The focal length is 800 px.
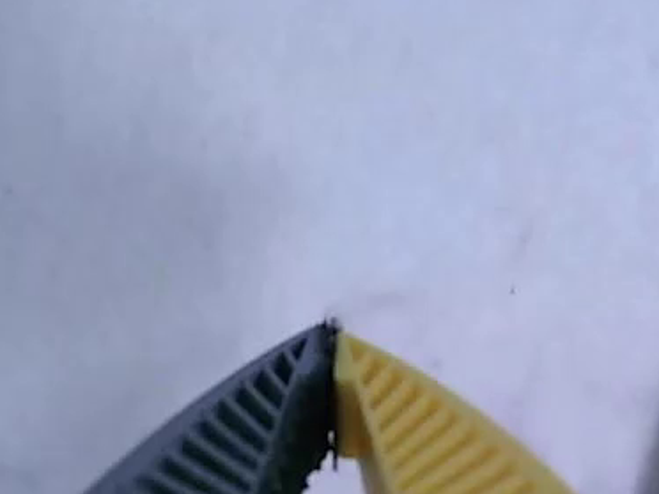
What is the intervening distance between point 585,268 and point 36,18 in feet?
0.405

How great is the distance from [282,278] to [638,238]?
0.244ft

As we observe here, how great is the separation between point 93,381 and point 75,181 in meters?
0.040

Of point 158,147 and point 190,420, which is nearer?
point 190,420

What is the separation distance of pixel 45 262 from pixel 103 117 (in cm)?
3.1

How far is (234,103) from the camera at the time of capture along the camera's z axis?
16.5 centimetres

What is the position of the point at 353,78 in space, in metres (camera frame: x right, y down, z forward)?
(0.005, -0.035, 0.165)

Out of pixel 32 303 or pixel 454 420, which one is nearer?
pixel 454 420

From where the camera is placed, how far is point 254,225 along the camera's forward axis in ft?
0.536

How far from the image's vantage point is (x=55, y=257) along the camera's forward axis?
163 millimetres

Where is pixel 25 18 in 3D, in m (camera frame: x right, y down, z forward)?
(-0.062, -0.046, 0.166)

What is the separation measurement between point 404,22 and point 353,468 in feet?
0.301

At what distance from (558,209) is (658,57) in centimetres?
4.0

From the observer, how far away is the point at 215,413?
0.110 metres

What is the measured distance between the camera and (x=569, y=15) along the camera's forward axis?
0.544ft

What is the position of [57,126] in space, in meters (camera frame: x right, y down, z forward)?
(-0.055, -0.024, 0.165)

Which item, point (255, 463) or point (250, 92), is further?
point (250, 92)

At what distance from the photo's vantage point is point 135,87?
16.5cm

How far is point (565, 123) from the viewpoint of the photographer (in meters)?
0.165

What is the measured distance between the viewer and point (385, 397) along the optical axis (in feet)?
0.379

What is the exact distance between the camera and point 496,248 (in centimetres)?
16.3
